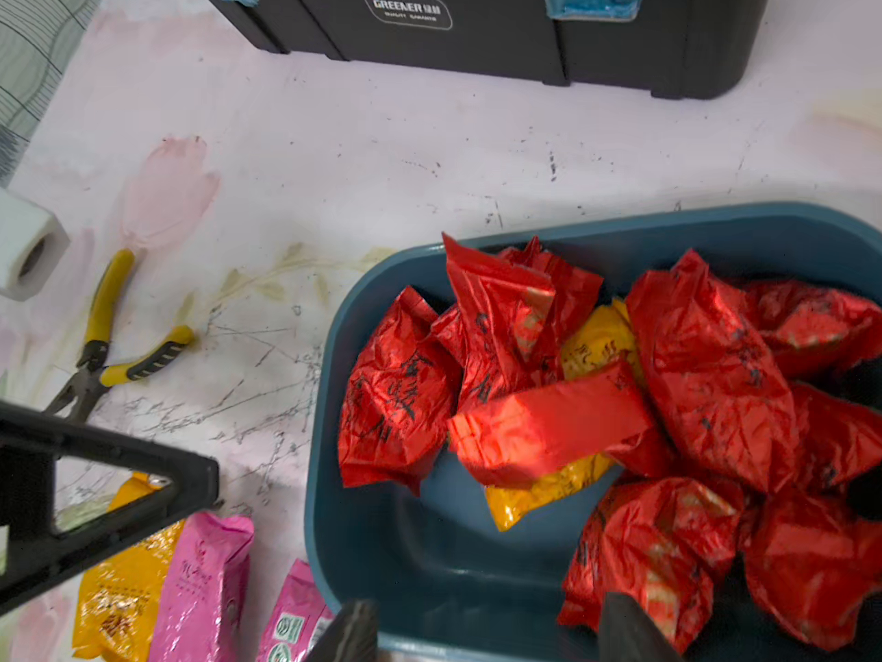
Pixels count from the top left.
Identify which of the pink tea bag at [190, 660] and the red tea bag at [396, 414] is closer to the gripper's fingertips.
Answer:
The red tea bag
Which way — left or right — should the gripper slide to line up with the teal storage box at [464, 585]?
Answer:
Left
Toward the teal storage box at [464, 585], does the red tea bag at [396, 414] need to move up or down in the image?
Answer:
Down
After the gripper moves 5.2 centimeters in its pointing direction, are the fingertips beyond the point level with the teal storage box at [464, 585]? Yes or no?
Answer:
No
